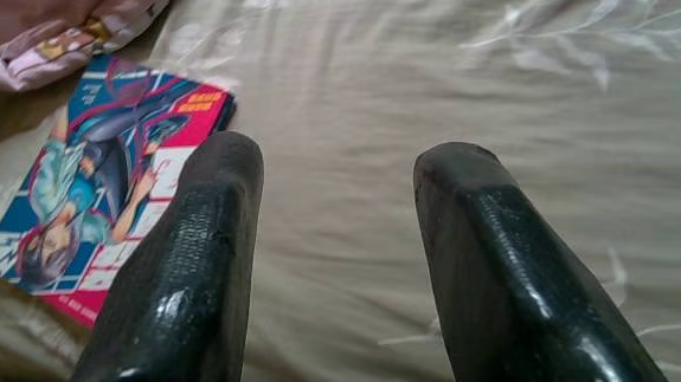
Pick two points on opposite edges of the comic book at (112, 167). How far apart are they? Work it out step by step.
True size: about 20.4 cm
Edges: (35, 295), (170, 73)
Size in the image = sqrt((170 - 35)^2 + (295 - 73)^2) = 260 px
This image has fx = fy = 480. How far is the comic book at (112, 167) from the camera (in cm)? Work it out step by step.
Depth = focal length * true size / size in the image = 480 * 20.4 / 260 = 37.7 cm
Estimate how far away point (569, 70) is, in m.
0.333
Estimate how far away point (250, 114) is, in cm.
38.8
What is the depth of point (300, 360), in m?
0.319
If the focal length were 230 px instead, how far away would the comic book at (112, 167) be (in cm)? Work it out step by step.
Depth = focal length * true size / size in the image = 230 * 20.4 / 260 = 18.0 cm
